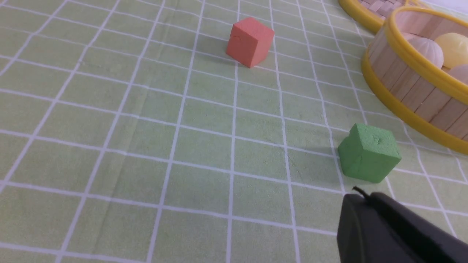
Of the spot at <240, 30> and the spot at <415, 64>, the spot at <415, 64> is higher.
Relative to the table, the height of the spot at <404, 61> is 5.0 cm.
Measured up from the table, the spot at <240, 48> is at 1.6 cm.
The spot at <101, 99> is 0.0 cm above the table.
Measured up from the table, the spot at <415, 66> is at 5.3 cm.
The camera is 19.6 cm above the table.
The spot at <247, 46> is 2.2 cm above the table.
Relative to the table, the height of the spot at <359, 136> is 3.2 cm.
